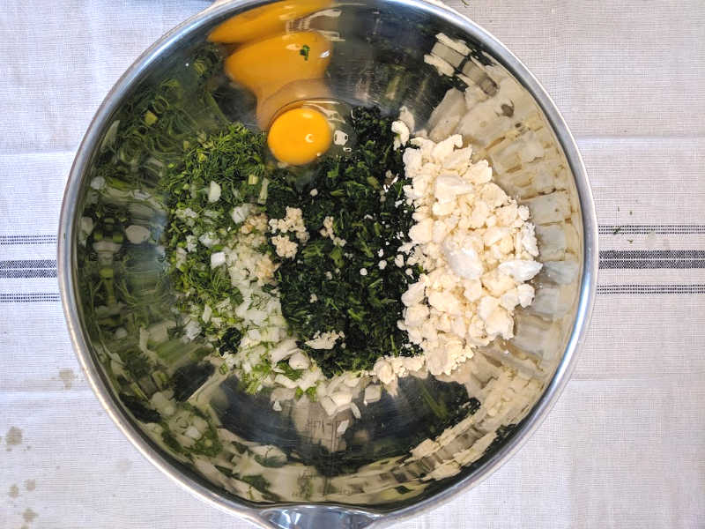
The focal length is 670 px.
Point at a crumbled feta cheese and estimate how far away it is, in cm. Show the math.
Location: (460, 258)
Edge pixels: (449, 373), (462, 138)
Size in pixels = sqrt((462 - 449)^2 + (373 - 138)^2) = 235 px
Physical size: about 13.5 cm
Depth = focal length * physical size / size in pixels = 670 * 13.5 / 235 = 38.5 cm
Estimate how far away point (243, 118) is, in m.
0.423
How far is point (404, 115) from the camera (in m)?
0.426
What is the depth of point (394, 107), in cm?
42.9
